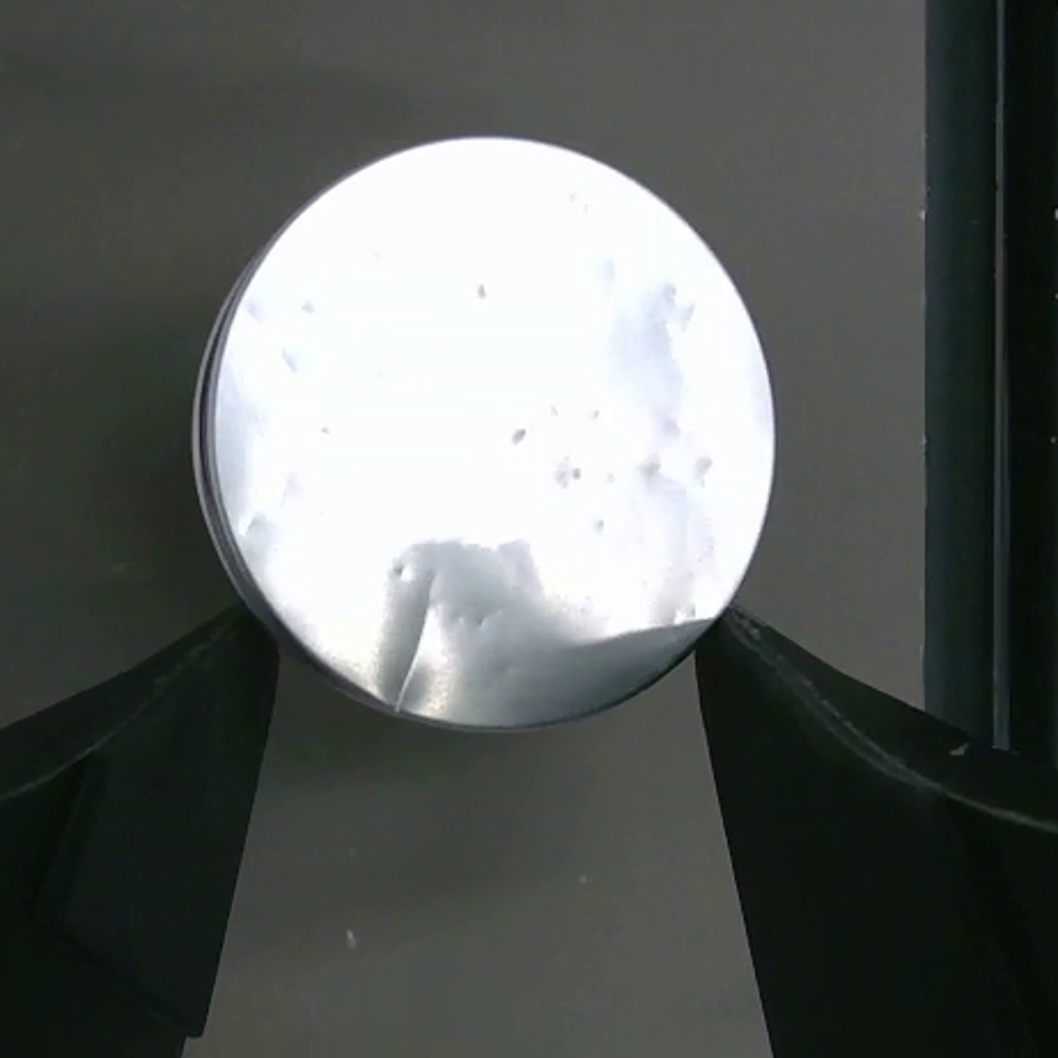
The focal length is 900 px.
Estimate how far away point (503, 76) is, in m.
0.187
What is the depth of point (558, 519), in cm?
12.2
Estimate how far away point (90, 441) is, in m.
0.168
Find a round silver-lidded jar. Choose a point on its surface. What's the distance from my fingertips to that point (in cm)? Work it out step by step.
Where the fingertips would meet: pixel (483, 624), depth: about 14.9 cm
Round silver-lidded jar: pixel (483, 402), depth: about 11.9 cm
Forward = object depth - fingertip depth = 11.9 - 14.9 = -3.0 cm
Right of the fingertips: about 0.0 cm
Down from the fingertips: about -3.3 cm
Total distance = sqrt(forward^2 + right^2 + down^2) = sqrt((-3.0)^2 + 0.0^2 + (-3.3)^2) = 4.5 cm
